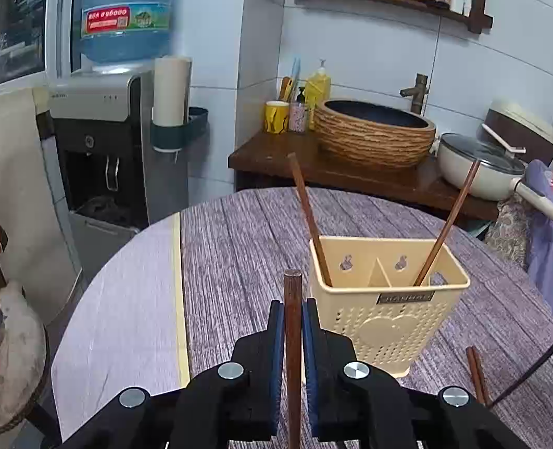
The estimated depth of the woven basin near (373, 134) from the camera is 31 inches.
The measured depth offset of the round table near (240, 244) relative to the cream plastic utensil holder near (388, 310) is 11 inches.
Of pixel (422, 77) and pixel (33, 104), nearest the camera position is pixel (33, 104).
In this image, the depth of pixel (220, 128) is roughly 36 inches.
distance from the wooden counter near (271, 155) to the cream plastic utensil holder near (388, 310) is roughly 28 inches
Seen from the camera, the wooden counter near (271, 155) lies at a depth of 36 inches.
